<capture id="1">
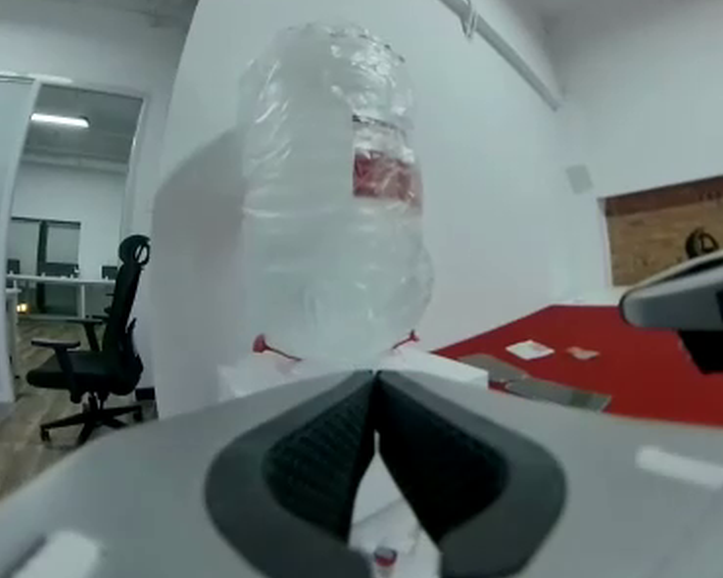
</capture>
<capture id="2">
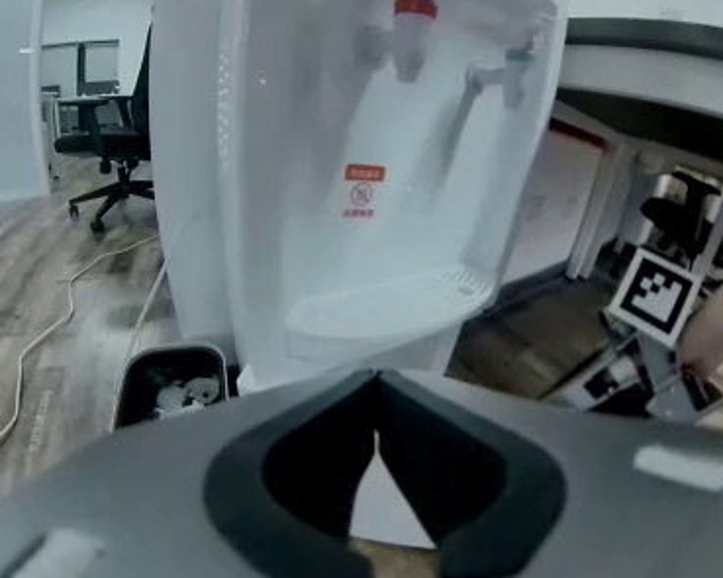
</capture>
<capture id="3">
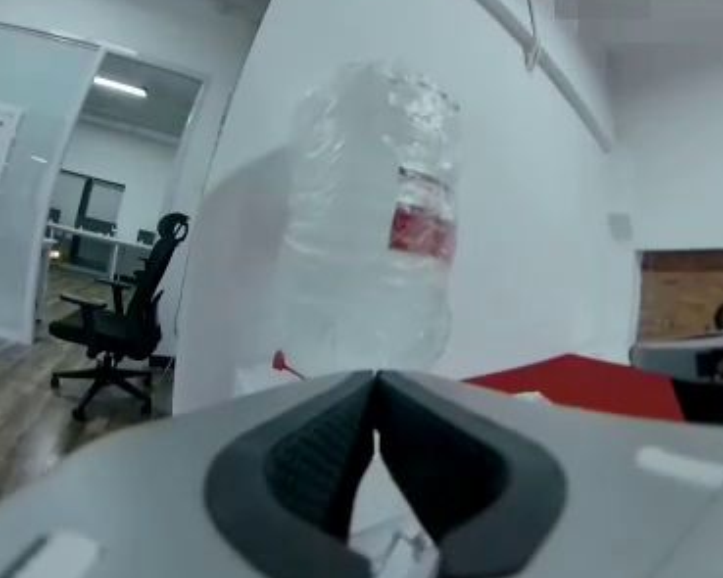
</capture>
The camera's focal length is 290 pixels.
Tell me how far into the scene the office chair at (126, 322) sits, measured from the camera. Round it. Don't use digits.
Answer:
one hundred thirty-seven centimetres
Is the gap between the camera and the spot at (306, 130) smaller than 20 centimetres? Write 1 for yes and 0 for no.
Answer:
0
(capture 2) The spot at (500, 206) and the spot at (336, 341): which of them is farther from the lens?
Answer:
the spot at (500, 206)
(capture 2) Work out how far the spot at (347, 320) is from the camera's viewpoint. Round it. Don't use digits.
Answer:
twenty-four centimetres
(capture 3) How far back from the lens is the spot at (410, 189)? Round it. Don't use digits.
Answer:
thirty-three centimetres
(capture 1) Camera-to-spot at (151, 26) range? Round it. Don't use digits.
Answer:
one hundred forty-five centimetres
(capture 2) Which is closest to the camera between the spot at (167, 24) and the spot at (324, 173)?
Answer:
the spot at (324, 173)
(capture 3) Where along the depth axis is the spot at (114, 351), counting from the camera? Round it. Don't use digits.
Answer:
one hundred thirty-one centimetres
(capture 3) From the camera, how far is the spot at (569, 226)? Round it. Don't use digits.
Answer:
one hundred eighteen centimetres
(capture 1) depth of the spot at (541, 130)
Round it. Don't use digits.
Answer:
one hundred thirty-eight centimetres
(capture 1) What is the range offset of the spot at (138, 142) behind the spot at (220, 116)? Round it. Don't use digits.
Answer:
one hundred twenty centimetres
